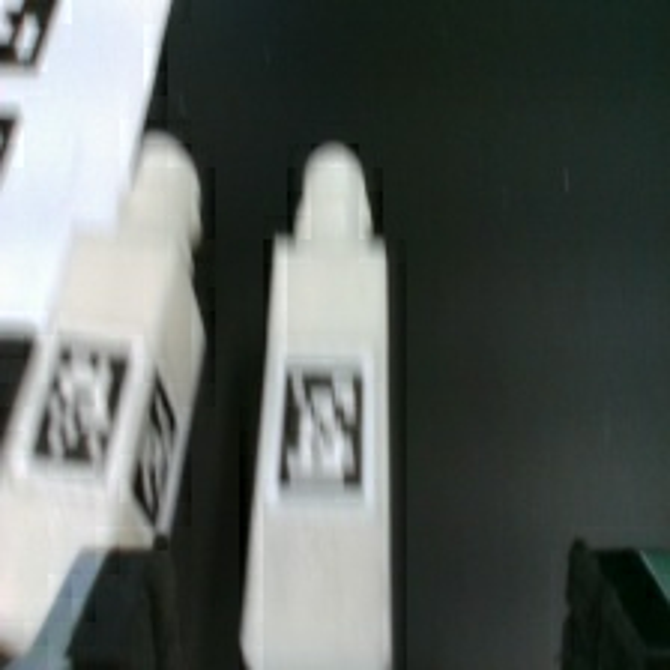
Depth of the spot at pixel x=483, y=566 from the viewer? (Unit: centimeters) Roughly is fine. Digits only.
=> 14
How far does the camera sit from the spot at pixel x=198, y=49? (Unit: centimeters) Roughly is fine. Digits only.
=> 20
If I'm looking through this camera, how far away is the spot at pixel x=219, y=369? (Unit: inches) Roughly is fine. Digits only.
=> 6
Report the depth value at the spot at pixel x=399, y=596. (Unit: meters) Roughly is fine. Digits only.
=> 0.13
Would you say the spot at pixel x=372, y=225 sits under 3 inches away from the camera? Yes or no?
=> no
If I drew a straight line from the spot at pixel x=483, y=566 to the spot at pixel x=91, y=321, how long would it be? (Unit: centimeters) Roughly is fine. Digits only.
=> 11
